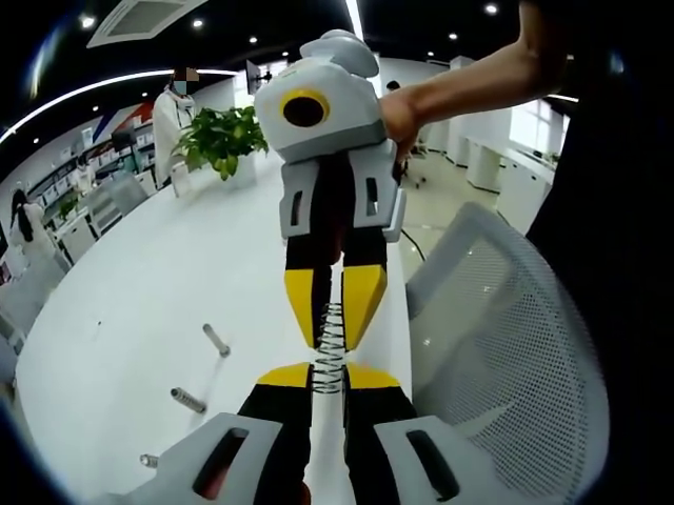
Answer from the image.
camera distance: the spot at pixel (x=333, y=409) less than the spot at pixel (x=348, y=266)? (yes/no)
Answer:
No
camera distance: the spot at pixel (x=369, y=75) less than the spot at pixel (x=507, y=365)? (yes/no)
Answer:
Yes
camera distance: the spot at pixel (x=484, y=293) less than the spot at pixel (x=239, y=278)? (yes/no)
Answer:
Yes
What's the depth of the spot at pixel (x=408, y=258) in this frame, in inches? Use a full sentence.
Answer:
The z-distance from the camera to the spot at pixel (x=408, y=258) is 68.2 in.
